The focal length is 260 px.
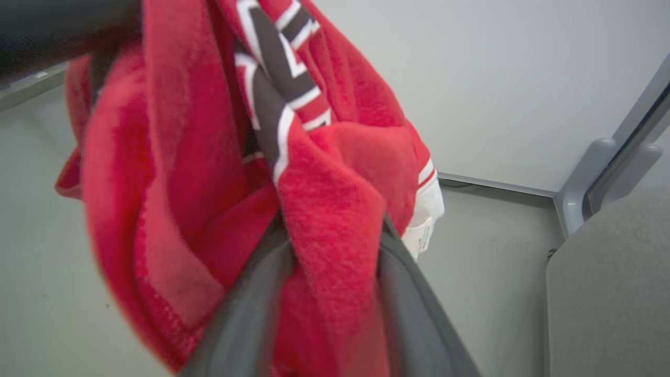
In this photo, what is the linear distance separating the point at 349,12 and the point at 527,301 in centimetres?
68.9

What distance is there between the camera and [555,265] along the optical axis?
0.409m

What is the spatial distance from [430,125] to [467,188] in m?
0.263

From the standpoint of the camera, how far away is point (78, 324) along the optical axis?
0.563 meters

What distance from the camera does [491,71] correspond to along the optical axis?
0.479m

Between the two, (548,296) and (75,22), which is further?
(548,296)

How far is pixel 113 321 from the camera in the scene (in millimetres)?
560

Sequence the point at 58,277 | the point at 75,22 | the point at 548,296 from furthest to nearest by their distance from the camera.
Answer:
the point at 58,277 → the point at 548,296 → the point at 75,22

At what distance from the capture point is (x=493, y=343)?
0.462 m

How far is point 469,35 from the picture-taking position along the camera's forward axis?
0.453 metres

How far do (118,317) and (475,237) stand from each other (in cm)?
86.5

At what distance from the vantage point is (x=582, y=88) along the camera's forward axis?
0.440m

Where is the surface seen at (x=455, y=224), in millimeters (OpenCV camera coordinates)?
(320, 98, 658)

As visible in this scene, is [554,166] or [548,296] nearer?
[548,296]

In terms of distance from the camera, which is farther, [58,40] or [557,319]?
[557,319]

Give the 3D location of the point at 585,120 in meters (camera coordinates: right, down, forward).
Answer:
(0.494, -0.129, 0.472)

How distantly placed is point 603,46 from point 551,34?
0.273 ft

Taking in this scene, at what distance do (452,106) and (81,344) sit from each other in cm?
97.2

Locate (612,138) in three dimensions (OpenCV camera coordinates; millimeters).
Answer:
(556, -96, 474)

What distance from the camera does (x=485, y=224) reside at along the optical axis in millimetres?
649

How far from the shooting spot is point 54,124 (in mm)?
1301

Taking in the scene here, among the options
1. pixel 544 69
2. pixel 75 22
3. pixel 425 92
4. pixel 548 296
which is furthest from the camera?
pixel 425 92

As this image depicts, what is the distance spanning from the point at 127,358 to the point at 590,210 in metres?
1.065
